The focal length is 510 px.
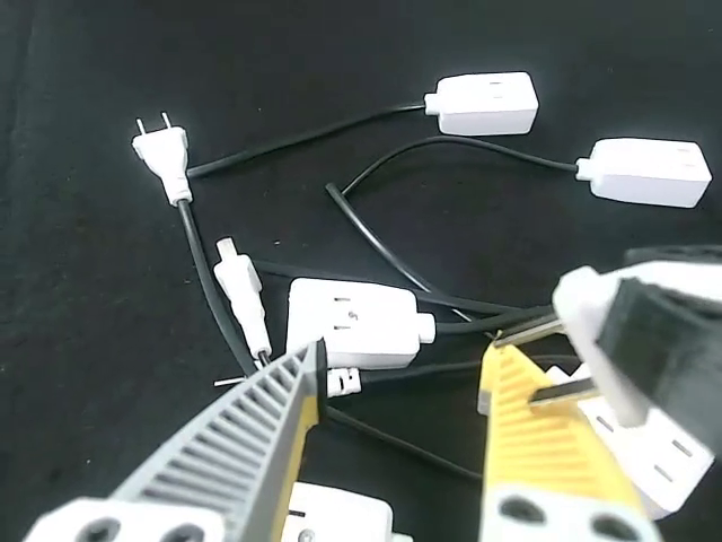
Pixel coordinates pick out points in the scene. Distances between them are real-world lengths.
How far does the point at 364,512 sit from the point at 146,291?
11.8cm

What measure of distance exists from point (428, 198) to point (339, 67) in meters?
0.11

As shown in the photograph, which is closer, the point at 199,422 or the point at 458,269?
the point at 199,422

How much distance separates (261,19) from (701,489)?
12.65 inches

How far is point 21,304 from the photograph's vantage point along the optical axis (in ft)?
0.63

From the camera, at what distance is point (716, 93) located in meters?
0.31

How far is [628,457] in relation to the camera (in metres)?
0.17

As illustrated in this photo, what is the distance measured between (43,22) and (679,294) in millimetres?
347

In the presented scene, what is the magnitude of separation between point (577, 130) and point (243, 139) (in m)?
0.18

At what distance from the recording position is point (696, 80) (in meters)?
0.32

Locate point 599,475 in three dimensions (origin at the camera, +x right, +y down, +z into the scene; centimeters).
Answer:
(3.8, 3.3, 8.2)

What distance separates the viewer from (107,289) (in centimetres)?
19.9

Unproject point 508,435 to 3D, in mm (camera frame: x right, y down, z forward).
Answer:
(27, 30, 94)

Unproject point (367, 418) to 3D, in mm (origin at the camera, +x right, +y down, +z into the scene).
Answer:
(2, 52, 181)

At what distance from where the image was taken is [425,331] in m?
0.19

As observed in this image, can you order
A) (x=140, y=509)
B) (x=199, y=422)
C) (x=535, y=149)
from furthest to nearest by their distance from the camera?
1. (x=535, y=149)
2. (x=199, y=422)
3. (x=140, y=509)

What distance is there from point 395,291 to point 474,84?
0.14 metres

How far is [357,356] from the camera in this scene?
0.594ft

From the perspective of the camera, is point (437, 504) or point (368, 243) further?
point (368, 243)

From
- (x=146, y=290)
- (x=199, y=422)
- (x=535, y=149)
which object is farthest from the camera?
(x=535, y=149)

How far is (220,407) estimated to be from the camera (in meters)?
0.10

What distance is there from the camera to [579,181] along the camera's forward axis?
10.14 inches

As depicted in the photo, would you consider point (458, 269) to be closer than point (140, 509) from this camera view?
No
